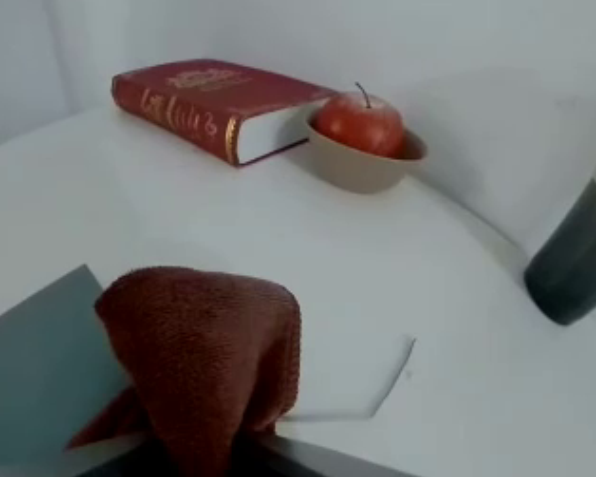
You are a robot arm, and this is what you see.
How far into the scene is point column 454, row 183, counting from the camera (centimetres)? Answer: ~32.7 centimetres
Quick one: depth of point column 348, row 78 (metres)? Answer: ~0.350 metres
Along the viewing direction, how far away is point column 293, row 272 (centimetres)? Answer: ~19.6 centimetres
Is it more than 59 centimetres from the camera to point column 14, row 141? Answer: no
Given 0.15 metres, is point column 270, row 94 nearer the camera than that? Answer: no
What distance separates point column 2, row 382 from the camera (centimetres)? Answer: ~8.3 centimetres
